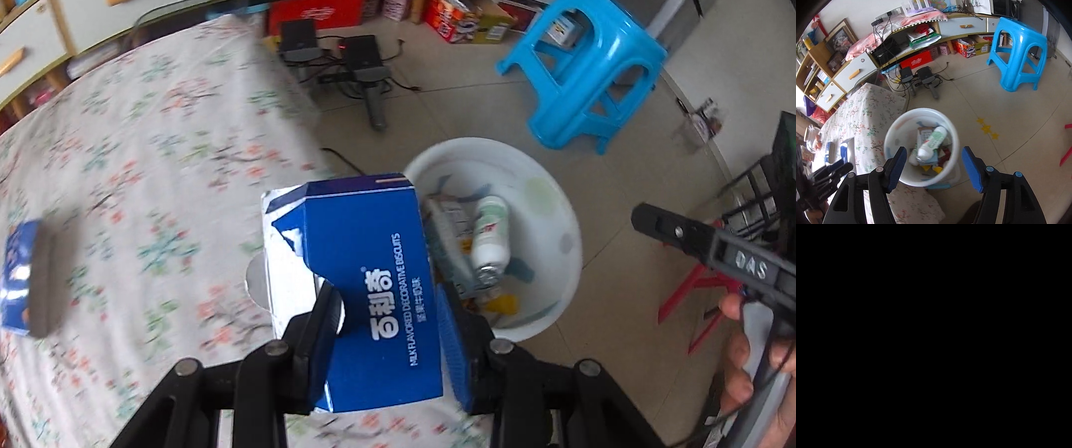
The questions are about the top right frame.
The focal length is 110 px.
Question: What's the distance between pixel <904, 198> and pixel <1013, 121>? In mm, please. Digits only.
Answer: 632

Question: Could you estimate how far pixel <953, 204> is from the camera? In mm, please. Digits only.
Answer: 388

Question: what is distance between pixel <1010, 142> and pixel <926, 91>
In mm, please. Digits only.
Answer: 619

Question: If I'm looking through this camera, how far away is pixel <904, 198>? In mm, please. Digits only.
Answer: 208

